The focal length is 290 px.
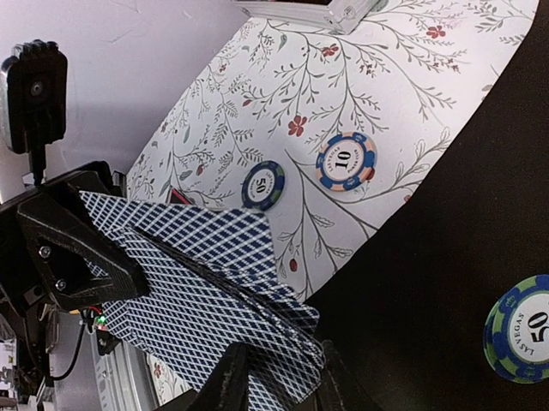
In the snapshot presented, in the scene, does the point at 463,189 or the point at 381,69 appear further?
the point at 381,69

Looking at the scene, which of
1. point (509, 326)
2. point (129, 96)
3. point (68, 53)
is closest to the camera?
point (509, 326)

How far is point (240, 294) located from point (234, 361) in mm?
21

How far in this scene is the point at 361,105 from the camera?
0.181 metres

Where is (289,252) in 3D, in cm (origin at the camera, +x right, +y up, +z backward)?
(0.8, -3.0, -18.1)

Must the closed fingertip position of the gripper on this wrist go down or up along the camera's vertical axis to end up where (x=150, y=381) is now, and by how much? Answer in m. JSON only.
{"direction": "down", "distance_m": 0.123}

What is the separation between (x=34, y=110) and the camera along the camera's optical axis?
103 millimetres

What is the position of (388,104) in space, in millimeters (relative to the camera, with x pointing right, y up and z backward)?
(70, 63, -168)

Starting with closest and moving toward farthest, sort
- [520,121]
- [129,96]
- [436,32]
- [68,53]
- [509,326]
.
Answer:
[509,326] → [520,121] → [436,32] → [68,53] → [129,96]

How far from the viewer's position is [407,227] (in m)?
0.137

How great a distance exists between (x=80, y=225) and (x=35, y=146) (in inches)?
2.06

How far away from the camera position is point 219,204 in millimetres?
243

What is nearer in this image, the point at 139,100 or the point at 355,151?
the point at 355,151

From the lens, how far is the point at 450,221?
123 mm

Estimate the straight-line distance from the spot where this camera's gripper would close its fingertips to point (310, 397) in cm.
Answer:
7.1

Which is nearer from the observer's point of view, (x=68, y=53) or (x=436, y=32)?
(x=436, y=32)

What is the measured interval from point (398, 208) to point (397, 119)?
0.056m

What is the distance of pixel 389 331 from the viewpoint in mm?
125

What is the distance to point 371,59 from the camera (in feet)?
0.613

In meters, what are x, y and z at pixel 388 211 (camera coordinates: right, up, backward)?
(0.060, -0.004, -0.148)

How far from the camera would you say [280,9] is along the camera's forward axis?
0.256 metres

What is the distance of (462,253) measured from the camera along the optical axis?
11.5cm

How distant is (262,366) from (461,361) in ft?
0.288

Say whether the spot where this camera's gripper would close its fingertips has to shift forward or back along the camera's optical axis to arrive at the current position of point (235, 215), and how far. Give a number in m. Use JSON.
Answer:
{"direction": "back", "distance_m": 0.017}

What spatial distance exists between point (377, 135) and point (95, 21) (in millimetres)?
413

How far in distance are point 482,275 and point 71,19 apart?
517 millimetres

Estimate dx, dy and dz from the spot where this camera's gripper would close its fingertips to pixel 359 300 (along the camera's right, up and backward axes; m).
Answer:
(0.041, 0.003, -0.047)
